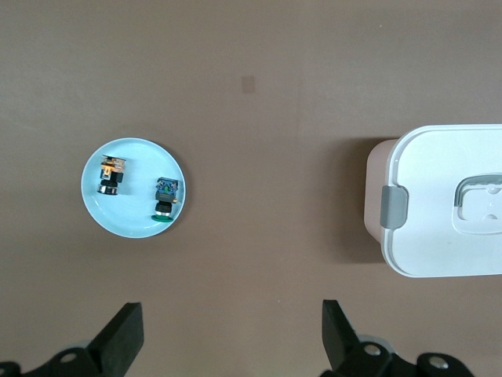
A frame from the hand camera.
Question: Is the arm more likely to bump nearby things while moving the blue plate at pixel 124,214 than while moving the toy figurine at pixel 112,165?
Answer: yes

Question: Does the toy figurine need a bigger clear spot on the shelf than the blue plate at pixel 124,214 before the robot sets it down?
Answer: no

